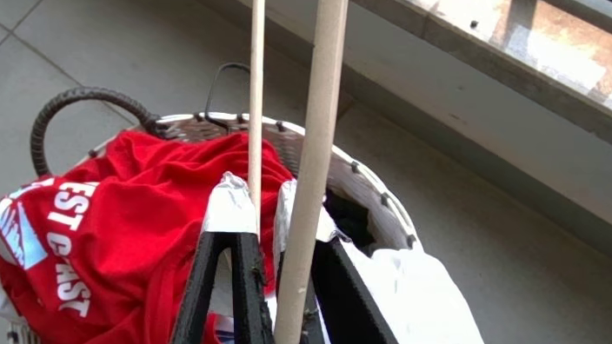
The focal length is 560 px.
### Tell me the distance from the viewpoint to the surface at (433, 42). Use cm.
The surface at (433, 42) sits about 63.7 centimeters away.

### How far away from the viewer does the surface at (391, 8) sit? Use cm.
The camera is 64.0 centimeters from the surface at (391, 8).

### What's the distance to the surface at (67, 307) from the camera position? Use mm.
Roughly 391 millimeters.

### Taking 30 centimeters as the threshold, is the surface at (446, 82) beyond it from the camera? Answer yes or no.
yes

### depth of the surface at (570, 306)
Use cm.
That's 76.2 centimeters.

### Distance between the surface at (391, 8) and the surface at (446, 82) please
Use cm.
That's roughly 11.3 centimeters.

